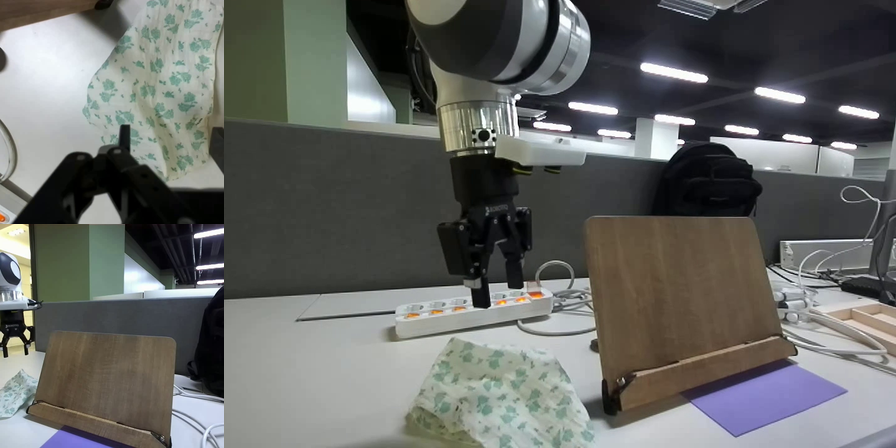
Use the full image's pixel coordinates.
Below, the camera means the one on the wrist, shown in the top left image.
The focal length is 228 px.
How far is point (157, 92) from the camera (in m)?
0.304
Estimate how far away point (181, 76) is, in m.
0.301
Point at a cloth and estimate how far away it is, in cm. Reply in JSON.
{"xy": [161, 78], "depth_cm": 30.4}
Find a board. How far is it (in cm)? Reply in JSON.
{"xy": [8, 15], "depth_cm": 14.6}
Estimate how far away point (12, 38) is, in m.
0.314
